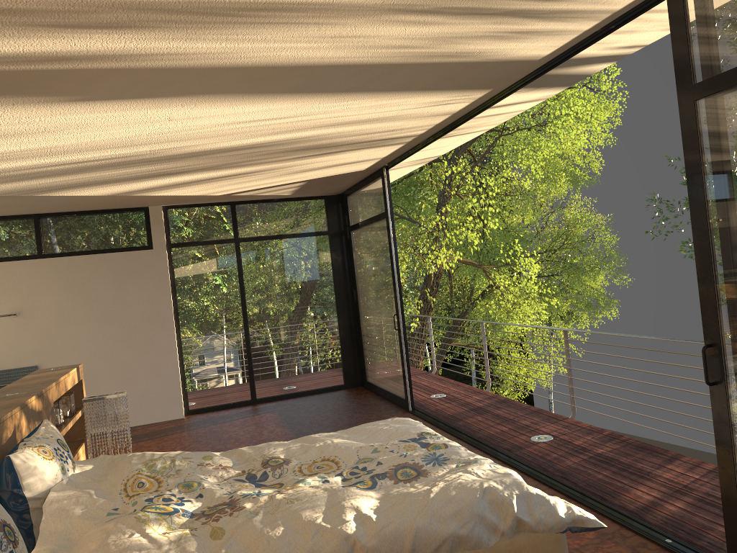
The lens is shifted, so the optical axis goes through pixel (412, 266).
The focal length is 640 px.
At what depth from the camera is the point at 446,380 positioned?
7.93 m

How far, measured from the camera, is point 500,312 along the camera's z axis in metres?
13.0

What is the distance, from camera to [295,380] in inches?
312

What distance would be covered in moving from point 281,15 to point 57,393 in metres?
3.19

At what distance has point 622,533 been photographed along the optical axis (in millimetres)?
3198

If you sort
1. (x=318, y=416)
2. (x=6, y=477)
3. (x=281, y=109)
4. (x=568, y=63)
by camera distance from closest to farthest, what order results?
1. (x=6, y=477)
2. (x=281, y=109)
3. (x=568, y=63)
4. (x=318, y=416)

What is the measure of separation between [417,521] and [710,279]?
1.50 metres

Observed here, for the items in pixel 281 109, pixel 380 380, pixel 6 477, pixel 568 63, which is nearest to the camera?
pixel 6 477

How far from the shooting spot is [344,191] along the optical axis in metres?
7.98

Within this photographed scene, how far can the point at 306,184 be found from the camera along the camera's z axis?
6.29 metres

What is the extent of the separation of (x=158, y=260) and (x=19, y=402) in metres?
4.32

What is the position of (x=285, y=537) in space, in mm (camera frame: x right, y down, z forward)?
(-425, 898, 2112)

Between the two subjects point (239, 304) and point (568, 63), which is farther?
point (239, 304)

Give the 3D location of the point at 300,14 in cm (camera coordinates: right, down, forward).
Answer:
(-34, -76, 192)

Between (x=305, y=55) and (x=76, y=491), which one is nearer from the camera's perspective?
(x=305, y=55)

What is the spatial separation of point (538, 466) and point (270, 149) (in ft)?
8.98

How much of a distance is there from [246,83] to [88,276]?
5573 mm

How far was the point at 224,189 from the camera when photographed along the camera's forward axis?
518 centimetres

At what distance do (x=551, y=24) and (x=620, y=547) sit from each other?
2.44 m

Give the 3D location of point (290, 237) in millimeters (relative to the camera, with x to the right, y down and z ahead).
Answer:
(-1536, -372, 7970)

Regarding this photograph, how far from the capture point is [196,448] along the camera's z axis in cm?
585

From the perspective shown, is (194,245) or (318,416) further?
(194,245)

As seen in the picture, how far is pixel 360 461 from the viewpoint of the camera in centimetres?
294
